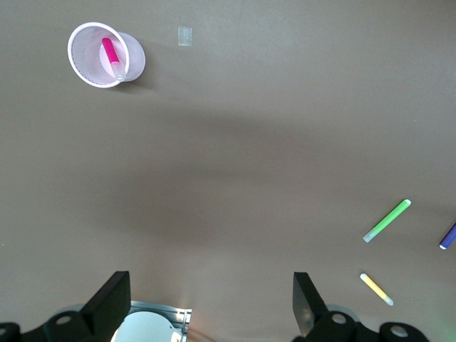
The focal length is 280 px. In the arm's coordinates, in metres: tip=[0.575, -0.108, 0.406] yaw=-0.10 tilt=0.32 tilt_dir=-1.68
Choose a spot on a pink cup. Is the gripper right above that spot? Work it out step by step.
Pink cup: pixel (136, 60)
Spot straight below the gripper: (224, 122)
Offset right in the image ≈ -0.144 m
Offset up in the image ≈ 0.119 m
Image right, in the arm's axes = (cos(yaw), sin(yaw)) = (cos(-0.10), sin(-0.10)) = (0.995, -0.100)
Image up, in the arm's axes = (-sin(yaw), cos(yaw)) = (0.100, 0.995)
Move = offset right * image right + offset up * image up = -0.144 * (0.995, -0.100) + 0.119 * (0.100, 0.995) = (-0.131, 0.133) m
New position = tip + move = (0.575, -0.108) + (-0.131, 0.133) = (0.444, 0.025) m
Distance to move = sqrt((-0.131)^2 + 0.133^2) = 0.187 m
Lined up (within 0.02 m)? 0.187 >= 0.02, so no
